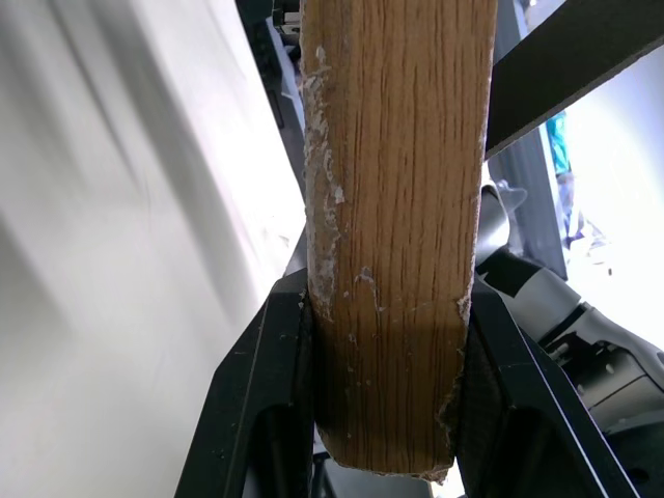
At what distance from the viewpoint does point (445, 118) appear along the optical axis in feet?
0.207

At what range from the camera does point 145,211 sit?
222mm

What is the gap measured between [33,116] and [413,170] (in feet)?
0.565

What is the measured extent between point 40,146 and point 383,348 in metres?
0.168

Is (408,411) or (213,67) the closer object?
(408,411)

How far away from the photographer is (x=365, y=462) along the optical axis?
77mm

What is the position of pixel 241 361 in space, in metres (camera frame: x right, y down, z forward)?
(-0.014, 0.017, 0.064)

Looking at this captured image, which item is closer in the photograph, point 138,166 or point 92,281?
point 92,281

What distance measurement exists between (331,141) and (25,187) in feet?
0.468

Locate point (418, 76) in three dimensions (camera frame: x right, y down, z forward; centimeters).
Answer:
(1.3, -2.7, 6.2)

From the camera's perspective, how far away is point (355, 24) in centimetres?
6.1

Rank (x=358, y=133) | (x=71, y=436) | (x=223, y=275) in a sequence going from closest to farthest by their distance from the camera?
1. (x=358, y=133)
2. (x=71, y=436)
3. (x=223, y=275)

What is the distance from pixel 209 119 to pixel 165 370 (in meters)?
0.240

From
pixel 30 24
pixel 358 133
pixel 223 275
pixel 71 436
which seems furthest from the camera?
pixel 223 275

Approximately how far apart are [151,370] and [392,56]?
0.578ft

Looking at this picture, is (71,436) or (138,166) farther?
(138,166)

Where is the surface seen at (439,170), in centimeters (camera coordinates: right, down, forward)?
(1.7, -1.2, 6.4)

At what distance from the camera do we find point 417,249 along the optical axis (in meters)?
0.066

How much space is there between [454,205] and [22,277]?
0.476ft

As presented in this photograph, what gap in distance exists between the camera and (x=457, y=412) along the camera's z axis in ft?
0.238

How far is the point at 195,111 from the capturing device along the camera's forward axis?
1.100 feet

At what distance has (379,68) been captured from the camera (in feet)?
0.200

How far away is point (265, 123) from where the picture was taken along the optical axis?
1.882 feet
